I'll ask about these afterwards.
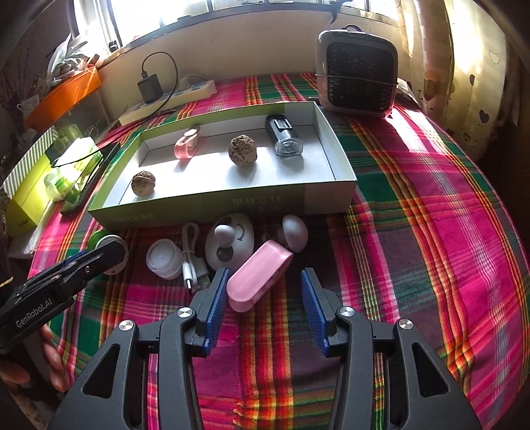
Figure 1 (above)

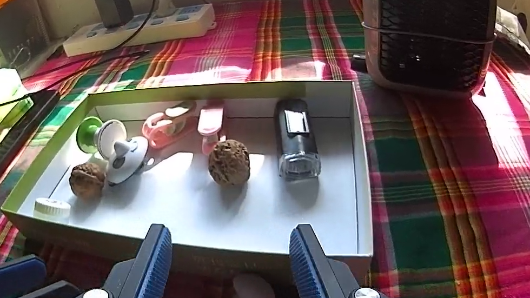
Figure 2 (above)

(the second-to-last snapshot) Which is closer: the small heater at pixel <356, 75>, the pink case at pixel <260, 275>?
The pink case.

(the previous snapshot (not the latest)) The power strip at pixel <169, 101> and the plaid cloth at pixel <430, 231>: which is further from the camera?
The power strip.

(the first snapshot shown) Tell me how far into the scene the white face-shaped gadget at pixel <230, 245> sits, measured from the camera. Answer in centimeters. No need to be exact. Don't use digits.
Thirteen centimetres.

